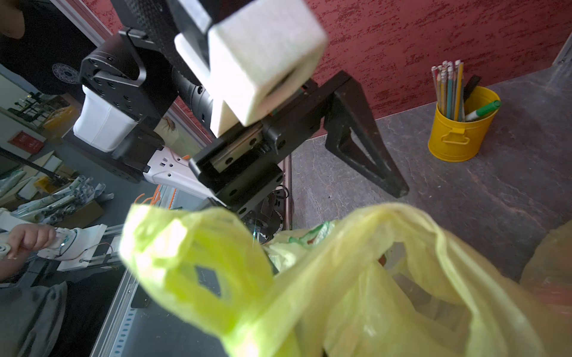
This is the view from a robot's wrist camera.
distance from camera to the yellow pencil cup seen at (461, 126)?
Answer:
about 37 cm
The yellow pencil cup seen at (461, 126), left of the hand or right of it?
Answer:
right
